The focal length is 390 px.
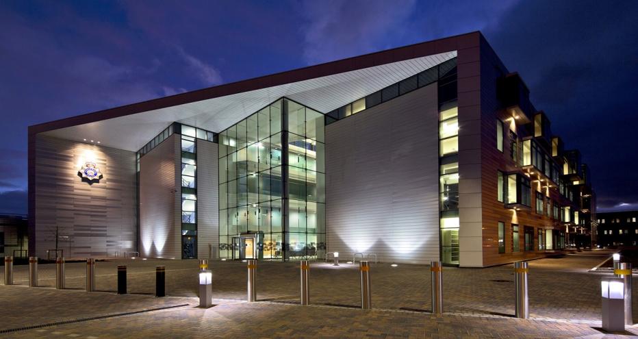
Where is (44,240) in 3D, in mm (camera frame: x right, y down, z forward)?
(-23970, 6224, 34500)

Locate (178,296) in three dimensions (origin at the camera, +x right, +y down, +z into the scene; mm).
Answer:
(-3651, 3305, 10242)

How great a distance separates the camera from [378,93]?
86.4ft

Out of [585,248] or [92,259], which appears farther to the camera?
[585,248]

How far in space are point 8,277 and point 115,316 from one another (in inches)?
367

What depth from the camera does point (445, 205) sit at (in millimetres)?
21828

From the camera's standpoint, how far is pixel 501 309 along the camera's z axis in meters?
8.16

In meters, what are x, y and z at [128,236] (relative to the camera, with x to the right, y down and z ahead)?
(-19.75, 6.95, 40.88)

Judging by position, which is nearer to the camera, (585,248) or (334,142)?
(334,142)

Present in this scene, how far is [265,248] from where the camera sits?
2938cm

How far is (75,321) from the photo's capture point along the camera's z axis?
7.28 metres

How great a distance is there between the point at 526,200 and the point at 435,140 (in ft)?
30.1

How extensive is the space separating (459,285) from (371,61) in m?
14.1

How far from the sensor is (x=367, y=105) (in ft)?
89.2

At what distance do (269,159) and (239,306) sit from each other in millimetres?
21576

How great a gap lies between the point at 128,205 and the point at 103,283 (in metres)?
30.2

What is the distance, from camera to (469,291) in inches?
433

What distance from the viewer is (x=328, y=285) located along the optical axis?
12492mm

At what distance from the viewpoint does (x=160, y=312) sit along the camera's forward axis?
26.6 feet

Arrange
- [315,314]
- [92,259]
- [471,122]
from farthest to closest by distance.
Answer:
[471,122]
[92,259]
[315,314]

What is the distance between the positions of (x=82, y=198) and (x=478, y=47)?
36508 mm

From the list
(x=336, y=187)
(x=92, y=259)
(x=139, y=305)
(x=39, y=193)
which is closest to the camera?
(x=139, y=305)
